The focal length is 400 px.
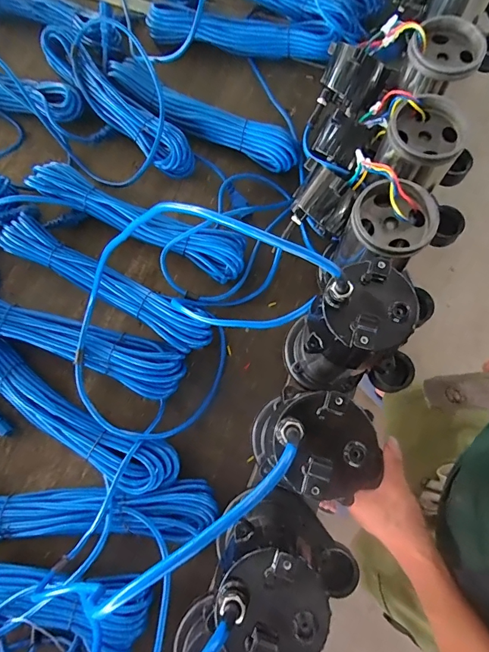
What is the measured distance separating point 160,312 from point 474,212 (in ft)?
5.160

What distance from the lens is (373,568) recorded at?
0.628 metres

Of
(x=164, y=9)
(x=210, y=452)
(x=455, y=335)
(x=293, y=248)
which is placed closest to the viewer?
(x=293, y=248)

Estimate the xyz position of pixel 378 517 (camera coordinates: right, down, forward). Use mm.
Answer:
(157, 224, 465)

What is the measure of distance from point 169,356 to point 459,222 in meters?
0.468

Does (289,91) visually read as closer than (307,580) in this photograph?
No

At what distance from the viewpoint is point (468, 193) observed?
5.470ft

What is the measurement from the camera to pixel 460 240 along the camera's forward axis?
156.7 cm

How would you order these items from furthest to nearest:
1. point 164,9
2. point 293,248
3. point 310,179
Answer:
point 164,9
point 310,179
point 293,248

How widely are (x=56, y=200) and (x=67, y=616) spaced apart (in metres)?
0.554

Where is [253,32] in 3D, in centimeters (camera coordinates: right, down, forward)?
(1.6, -51.8, 70.0)

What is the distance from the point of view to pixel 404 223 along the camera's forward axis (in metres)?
0.445

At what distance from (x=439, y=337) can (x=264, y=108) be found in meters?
1.031

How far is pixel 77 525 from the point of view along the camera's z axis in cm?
49.6

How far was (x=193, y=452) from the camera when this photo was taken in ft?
1.817

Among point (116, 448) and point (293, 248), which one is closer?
point (293, 248)

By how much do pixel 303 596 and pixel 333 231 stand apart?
40.6cm

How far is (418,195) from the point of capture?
0.442 meters

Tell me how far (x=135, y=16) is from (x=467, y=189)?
146.8 centimetres

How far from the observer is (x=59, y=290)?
24.40 inches

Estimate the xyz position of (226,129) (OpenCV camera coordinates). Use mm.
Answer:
(-30, -322, 652)

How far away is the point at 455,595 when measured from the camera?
15.37 inches

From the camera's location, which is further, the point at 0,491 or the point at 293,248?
the point at 0,491
